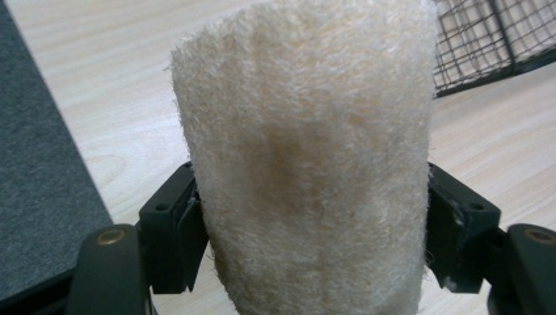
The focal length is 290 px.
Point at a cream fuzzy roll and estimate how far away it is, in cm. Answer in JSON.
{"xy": [308, 158], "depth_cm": 5.4}
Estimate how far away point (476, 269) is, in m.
0.071
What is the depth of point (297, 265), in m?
0.063
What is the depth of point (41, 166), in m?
0.761
